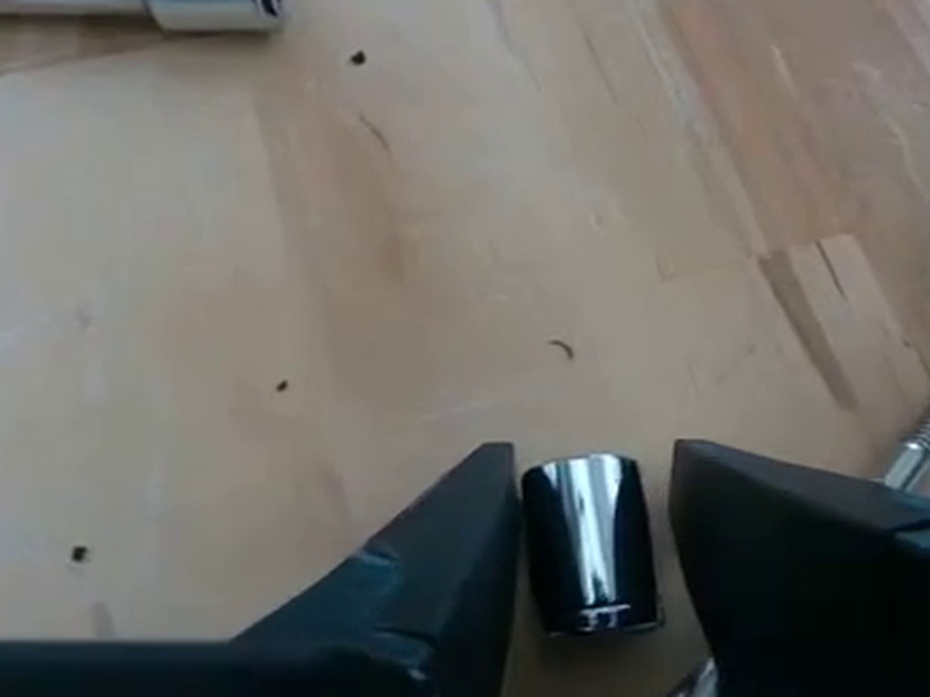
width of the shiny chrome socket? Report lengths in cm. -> roughly 1.5 cm
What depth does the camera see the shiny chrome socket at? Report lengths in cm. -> Roughly 9.7 cm.
